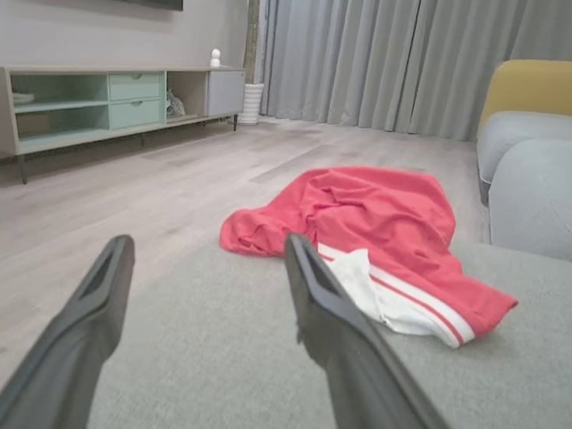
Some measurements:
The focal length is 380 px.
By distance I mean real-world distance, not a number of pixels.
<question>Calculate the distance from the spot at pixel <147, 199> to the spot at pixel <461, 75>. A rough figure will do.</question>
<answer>about 10 ft</answer>
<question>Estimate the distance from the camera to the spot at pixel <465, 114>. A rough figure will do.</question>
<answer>about 12 ft</answer>
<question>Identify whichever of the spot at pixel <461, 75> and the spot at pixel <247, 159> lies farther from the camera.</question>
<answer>the spot at pixel <461, 75></answer>
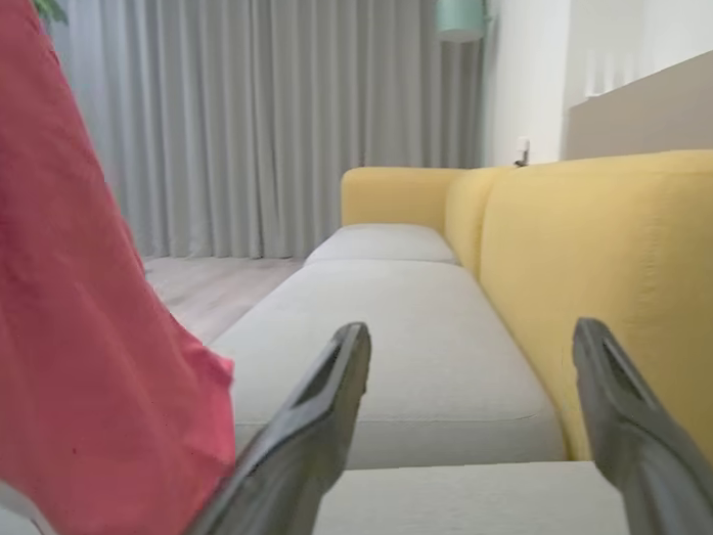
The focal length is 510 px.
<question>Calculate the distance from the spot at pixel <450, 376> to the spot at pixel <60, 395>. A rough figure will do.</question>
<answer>about 2 ft</answer>
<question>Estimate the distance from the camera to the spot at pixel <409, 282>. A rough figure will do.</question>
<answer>about 4 ft</answer>
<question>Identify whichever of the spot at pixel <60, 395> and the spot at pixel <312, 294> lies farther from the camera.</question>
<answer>the spot at pixel <312, 294></answer>
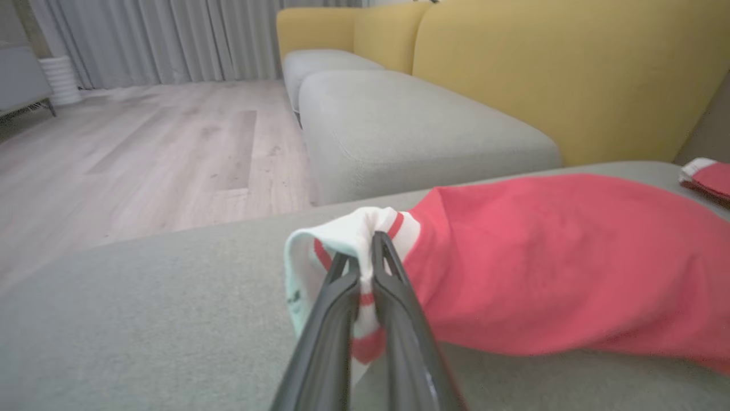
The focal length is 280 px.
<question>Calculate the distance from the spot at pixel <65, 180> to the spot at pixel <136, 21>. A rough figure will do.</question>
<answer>about 8 ft</answer>
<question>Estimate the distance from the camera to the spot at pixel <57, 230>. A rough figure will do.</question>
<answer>about 3 ft</answer>
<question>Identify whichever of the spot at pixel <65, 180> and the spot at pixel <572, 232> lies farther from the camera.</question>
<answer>the spot at pixel <65, 180></answer>
